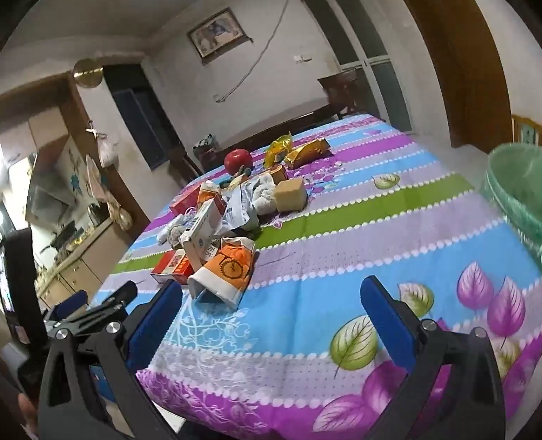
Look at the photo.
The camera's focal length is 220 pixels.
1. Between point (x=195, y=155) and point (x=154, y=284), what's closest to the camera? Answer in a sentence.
In the depth comparison of point (x=195, y=155) and point (x=154, y=284), the closer one is point (x=154, y=284).
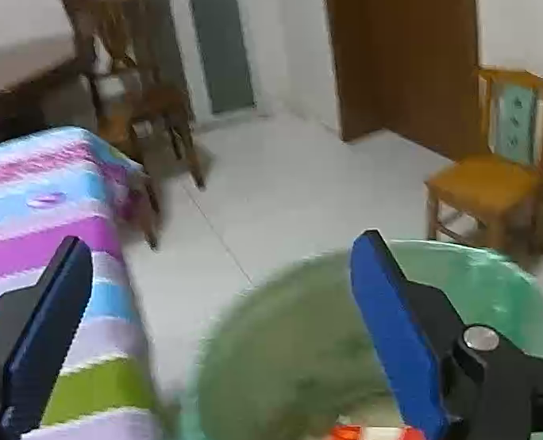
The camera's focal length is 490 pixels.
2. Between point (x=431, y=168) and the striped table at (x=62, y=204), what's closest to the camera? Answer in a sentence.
In the depth comparison of point (x=431, y=168) and the striped table at (x=62, y=204), the closer one is the striped table at (x=62, y=204).
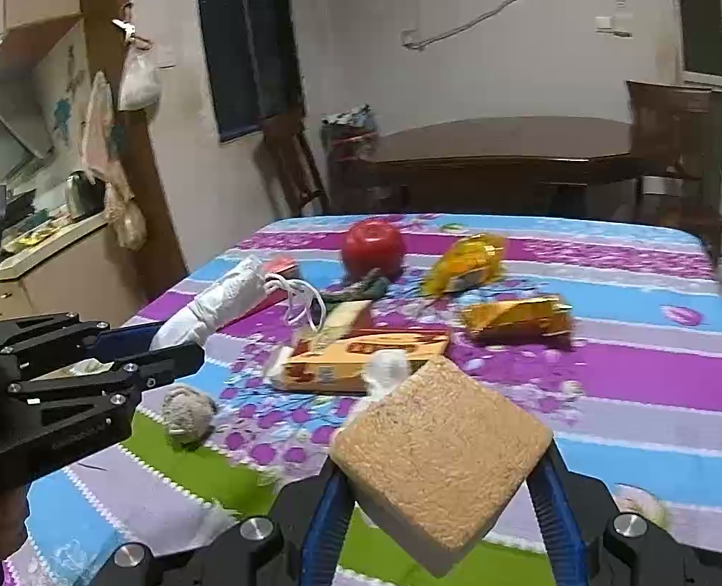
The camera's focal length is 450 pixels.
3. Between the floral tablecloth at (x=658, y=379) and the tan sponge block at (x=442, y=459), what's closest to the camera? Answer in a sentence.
In the depth comparison of the floral tablecloth at (x=658, y=379) and the tan sponge block at (x=442, y=459), the closer one is the tan sponge block.
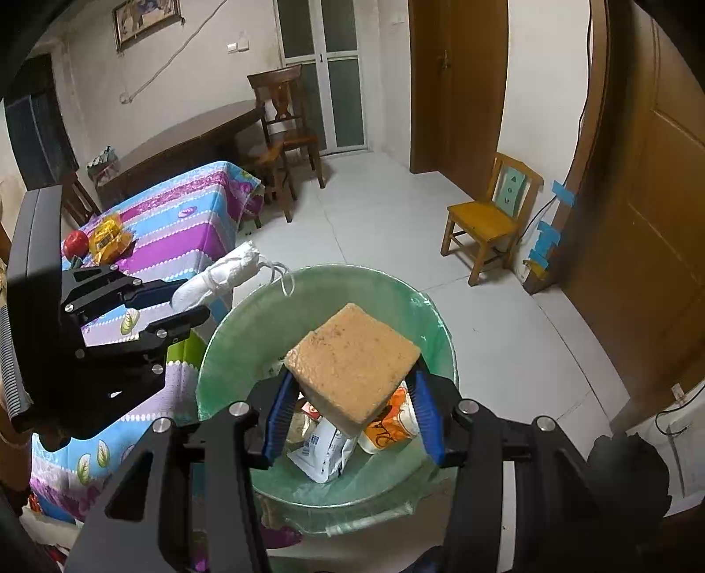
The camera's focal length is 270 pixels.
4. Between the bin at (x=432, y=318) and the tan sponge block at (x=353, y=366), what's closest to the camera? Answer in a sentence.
In the depth comparison of the bin at (x=432, y=318) and the tan sponge block at (x=353, y=366), the closer one is the tan sponge block.
